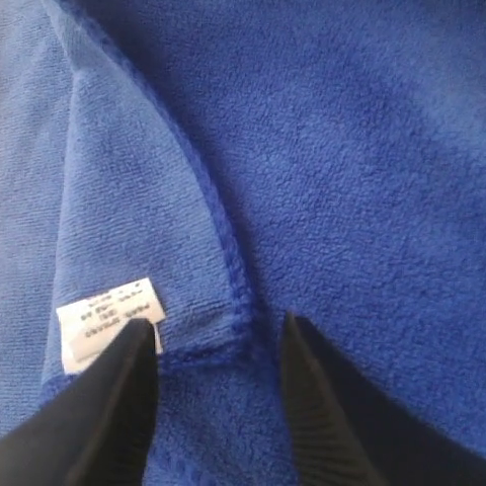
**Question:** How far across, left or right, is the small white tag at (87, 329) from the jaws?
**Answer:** 34 mm to the left, more or less.

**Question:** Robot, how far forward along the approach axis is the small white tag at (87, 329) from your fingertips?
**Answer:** 11 mm or so.

